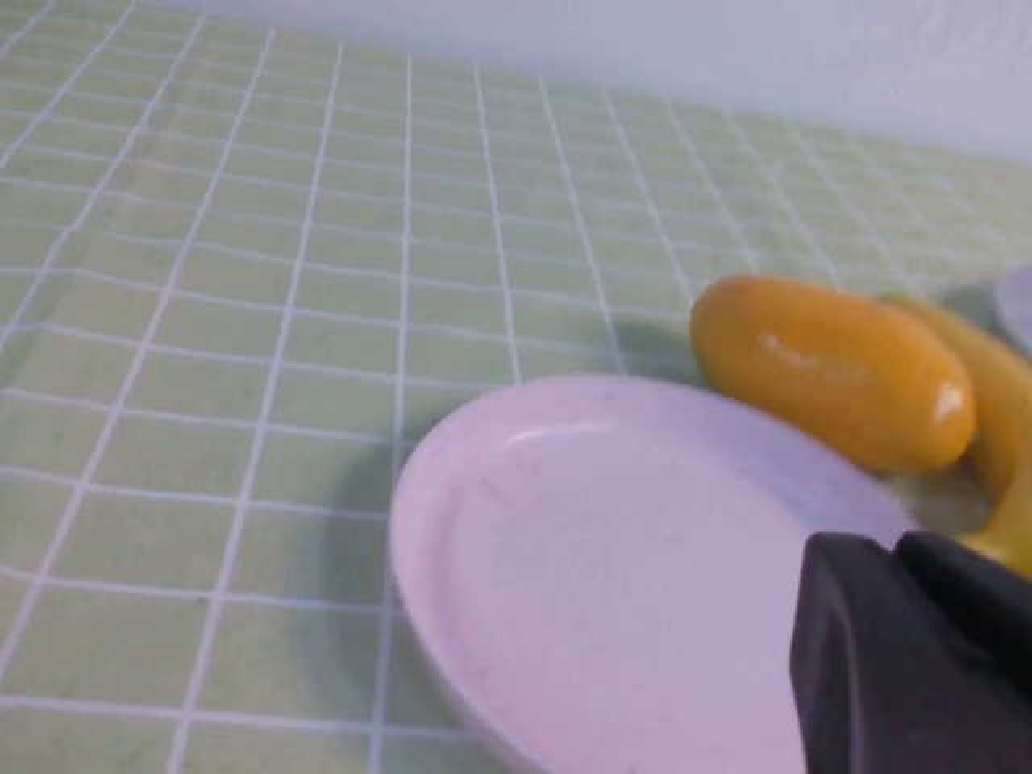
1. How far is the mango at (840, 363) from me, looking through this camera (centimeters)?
The camera is 37.5 cm from the mango at (840, 363).
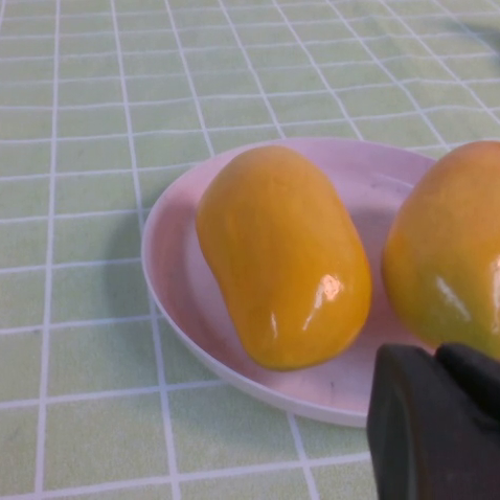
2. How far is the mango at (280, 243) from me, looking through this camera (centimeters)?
The camera is 23.8 cm from the mango at (280, 243).
